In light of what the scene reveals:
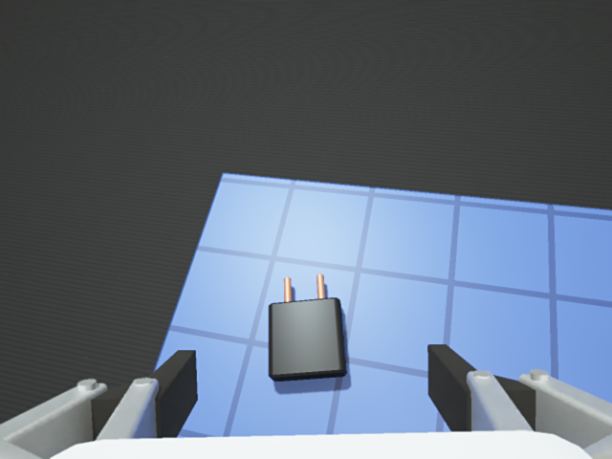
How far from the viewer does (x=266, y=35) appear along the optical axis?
1.732 meters

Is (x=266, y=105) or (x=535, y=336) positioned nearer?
(x=535, y=336)

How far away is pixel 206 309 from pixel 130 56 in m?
1.783

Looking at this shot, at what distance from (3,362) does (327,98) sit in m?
1.226

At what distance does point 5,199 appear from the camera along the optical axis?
5.062 feet

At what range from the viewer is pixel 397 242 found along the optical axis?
27.8 centimetres

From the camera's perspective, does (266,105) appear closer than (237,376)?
No

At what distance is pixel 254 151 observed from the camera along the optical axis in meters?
1.480

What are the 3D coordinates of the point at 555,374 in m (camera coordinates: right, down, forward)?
(0.123, 0.072, 0.231)

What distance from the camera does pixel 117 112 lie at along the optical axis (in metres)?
1.658

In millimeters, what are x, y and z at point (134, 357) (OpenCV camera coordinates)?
(-447, 333, 1216)

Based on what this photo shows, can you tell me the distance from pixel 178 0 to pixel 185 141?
75.6 centimetres

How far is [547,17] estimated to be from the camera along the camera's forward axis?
1563mm

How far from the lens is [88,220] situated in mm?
1450

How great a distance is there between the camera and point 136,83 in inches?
67.51

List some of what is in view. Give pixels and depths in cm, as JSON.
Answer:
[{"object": "plug", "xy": [306, 337], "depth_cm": 24.5}]

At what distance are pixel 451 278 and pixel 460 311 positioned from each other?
1.9cm

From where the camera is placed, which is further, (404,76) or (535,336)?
(404,76)
